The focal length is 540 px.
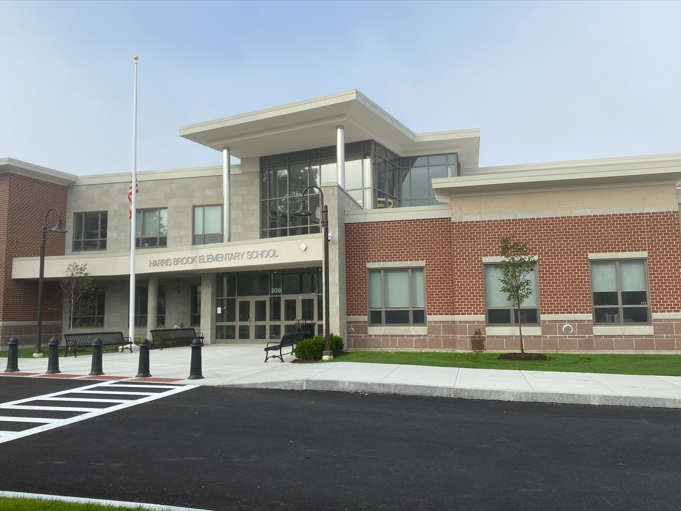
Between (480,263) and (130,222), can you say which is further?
(130,222)

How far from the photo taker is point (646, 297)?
1750cm

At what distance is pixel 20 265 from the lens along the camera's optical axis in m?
26.9

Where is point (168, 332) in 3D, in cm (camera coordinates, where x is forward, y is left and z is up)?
(2475, 785, -351)

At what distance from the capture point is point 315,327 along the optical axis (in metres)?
24.2

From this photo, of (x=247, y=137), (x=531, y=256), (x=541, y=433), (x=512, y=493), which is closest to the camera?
(x=512, y=493)

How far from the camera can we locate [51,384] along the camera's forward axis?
13.0 m

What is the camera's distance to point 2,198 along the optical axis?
2706 cm

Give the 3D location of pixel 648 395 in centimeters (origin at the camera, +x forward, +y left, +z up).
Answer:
(1035, -588, -267)

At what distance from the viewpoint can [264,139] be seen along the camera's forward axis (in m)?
25.4

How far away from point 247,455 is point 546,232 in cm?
1428

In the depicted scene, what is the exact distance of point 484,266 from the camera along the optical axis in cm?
1852

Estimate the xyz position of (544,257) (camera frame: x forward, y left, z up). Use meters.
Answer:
(18.00, -6.77, -0.07)

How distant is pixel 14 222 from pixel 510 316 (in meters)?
24.2

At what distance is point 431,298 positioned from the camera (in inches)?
758

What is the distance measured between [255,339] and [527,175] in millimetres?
14688

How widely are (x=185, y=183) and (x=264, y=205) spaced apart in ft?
15.6

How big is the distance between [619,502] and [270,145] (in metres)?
23.3

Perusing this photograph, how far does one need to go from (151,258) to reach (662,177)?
68.9 feet

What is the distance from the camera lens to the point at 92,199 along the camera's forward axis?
30203mm

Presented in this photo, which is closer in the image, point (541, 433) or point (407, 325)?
point (541, 433)

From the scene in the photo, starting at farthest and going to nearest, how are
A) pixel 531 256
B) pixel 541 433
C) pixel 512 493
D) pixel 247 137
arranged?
pixel 247 137, pixel 531 256, pixel 541 433, pixel 512 493

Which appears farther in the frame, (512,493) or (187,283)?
(187,283)
